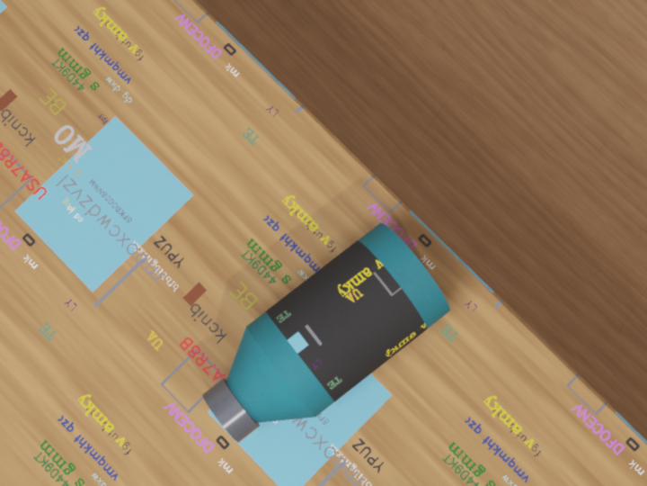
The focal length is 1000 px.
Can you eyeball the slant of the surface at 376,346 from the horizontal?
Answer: 44°
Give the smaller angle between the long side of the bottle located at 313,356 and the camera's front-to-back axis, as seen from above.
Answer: 57°
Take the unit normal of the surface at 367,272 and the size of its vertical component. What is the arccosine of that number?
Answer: 22°
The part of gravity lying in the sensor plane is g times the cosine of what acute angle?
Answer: 82°
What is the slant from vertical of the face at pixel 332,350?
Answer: 72°
